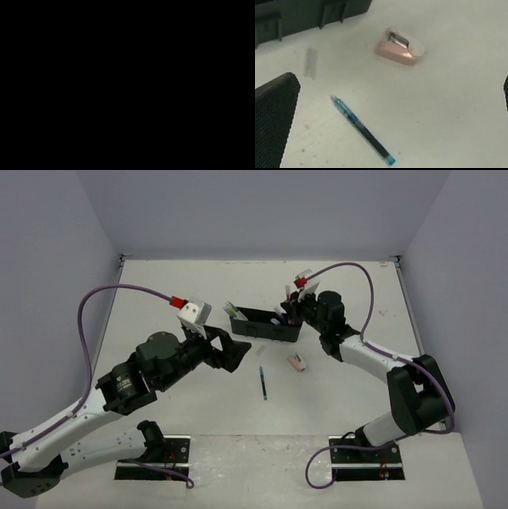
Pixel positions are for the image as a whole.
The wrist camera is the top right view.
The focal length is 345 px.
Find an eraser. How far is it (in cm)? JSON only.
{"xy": [400, 48], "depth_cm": 50.3}
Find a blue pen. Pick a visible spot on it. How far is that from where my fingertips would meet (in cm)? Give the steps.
Where the fingertips would meet: pixel (397, 96), depth ~ 14.8 cm
Blue pen: pixel (362, 130), depth ~ 44.8 cm
Forward = object depth - fingertip depth = 44.8 - 14.8 = 30.0 cm
Right of the fingertips ~ -6.2 cm
Down from the fingertips ~ 9.5 cm
Total distance = sqrt(forward**2 + right**2 + down**2) = sqrt(30.0**2 + (-6.2)**2 + 9.5**2) = 32.1 cm
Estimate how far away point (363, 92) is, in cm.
47.8
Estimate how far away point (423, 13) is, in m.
0.57
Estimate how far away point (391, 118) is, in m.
0.47
